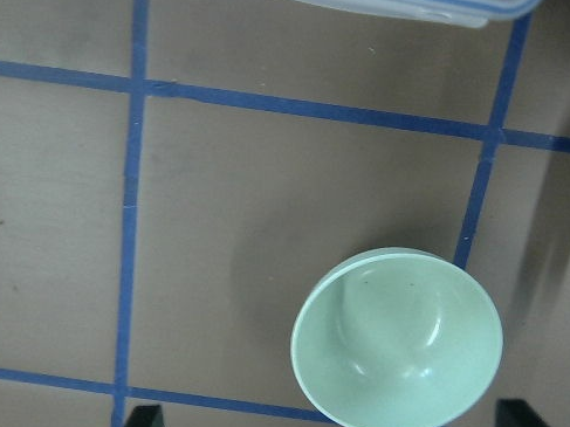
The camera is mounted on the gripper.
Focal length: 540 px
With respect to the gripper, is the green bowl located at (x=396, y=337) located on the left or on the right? right
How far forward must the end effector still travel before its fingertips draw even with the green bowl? 0.238 metres
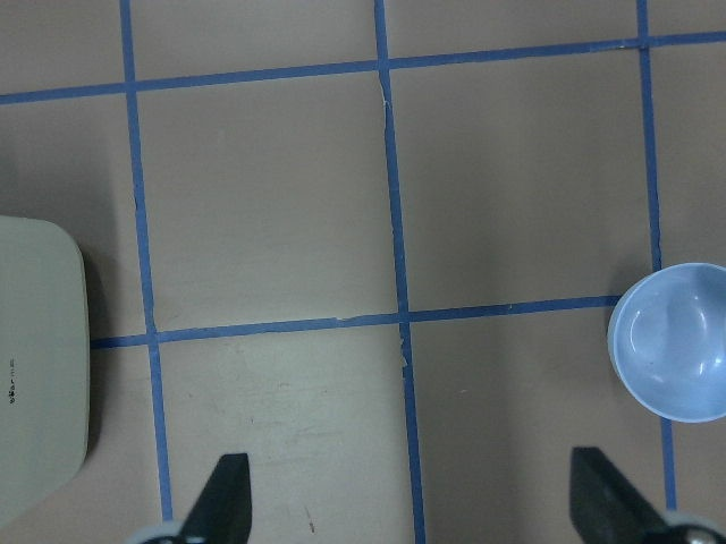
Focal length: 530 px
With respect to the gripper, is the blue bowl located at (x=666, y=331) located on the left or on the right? right
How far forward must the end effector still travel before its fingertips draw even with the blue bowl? 0.327 metres
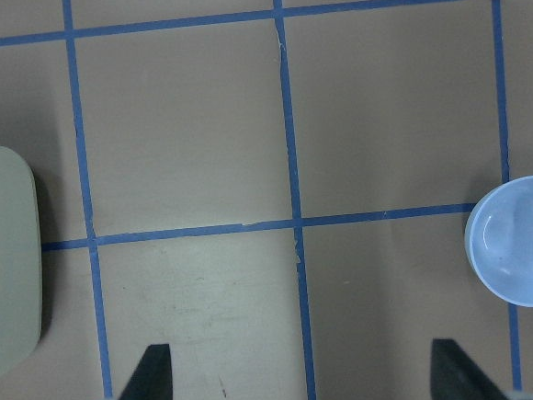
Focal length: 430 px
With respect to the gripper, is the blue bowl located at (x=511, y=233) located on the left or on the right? right
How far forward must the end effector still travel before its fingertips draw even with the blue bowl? 0.322 metres
